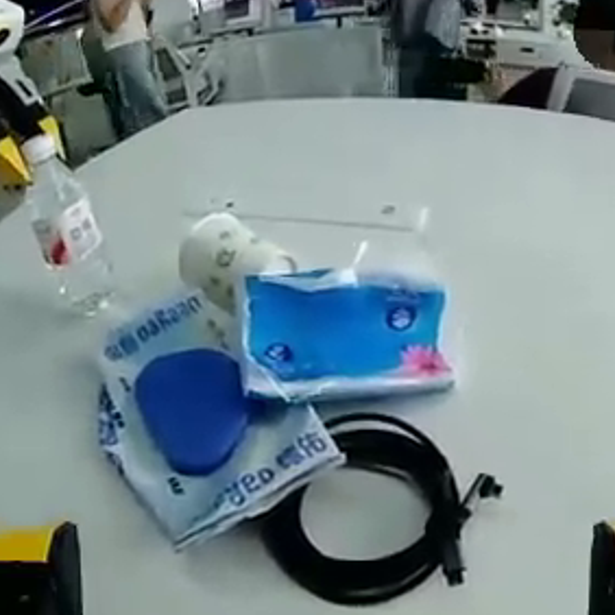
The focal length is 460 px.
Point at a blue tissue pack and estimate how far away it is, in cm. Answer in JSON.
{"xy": [341, 332], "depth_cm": 31.2}
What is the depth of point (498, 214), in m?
0.518
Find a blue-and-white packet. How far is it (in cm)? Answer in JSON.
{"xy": [258, 474], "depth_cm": 25.6}
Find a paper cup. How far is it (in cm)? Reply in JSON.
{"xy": [221, 256], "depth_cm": 37.7}
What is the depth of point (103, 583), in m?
0.229
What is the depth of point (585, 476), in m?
0.253
